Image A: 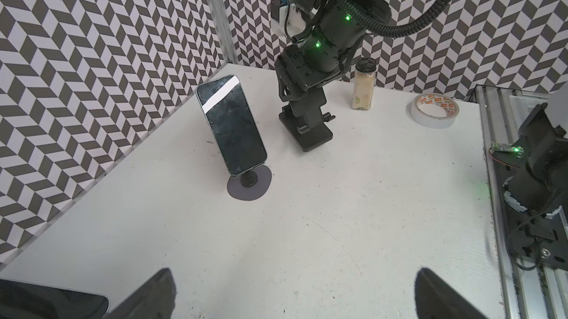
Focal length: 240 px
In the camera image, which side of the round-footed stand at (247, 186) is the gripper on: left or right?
right
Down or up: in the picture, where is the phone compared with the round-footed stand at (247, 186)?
up
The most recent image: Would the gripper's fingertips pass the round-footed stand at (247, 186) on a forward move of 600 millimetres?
Yes.
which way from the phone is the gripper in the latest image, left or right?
right
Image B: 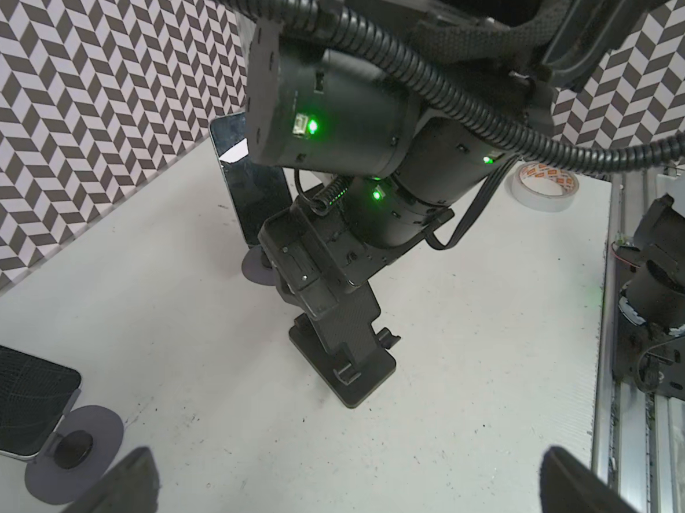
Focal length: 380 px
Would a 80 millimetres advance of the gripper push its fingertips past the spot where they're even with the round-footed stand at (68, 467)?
No.
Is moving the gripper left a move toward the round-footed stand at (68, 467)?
Yes.
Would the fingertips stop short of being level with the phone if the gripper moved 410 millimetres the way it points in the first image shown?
No.
